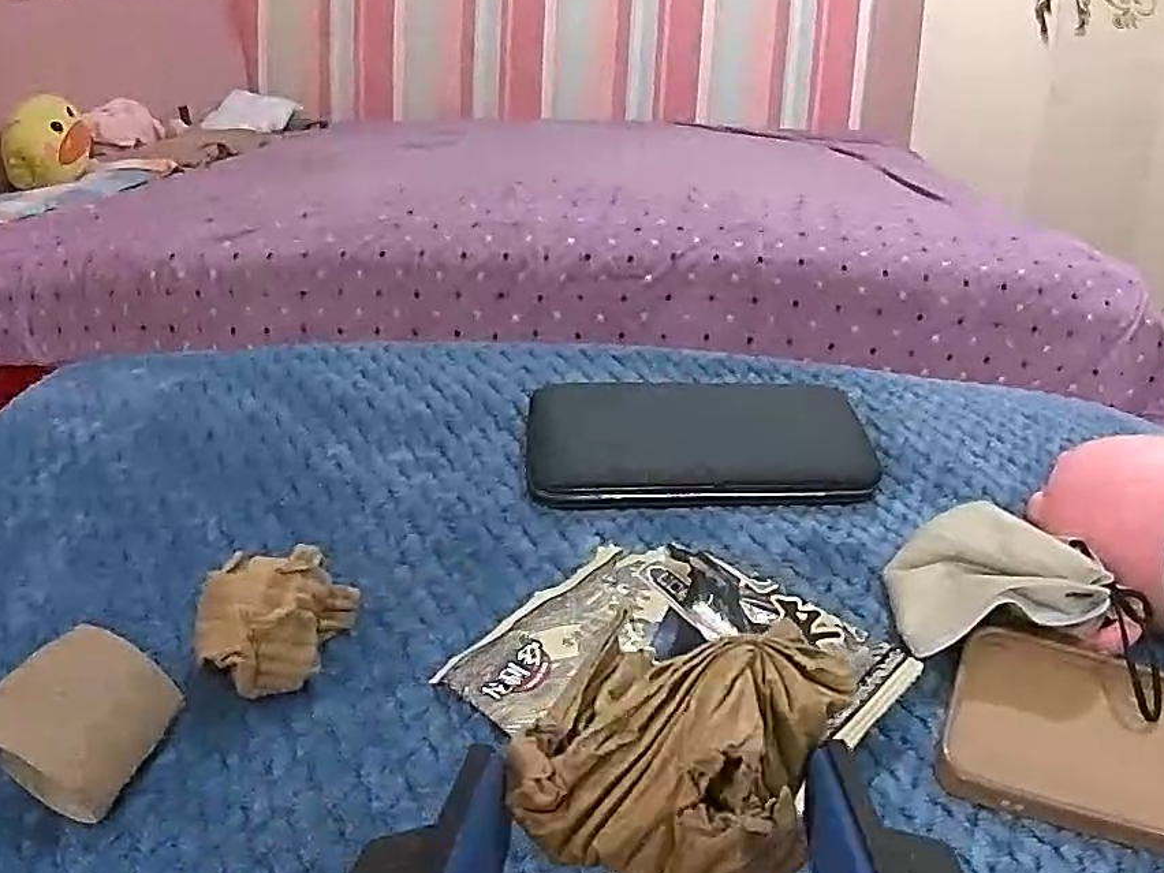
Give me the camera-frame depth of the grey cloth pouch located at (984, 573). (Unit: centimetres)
28.8 centimetres
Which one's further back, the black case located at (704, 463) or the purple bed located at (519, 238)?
the purple bed
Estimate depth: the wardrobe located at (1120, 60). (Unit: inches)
73.3 inches
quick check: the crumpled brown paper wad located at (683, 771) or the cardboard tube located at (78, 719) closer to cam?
the crumpled brown paper wad
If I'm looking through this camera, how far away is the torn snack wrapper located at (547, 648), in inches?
10.3 inches
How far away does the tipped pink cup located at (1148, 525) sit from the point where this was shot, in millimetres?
264 millimetres
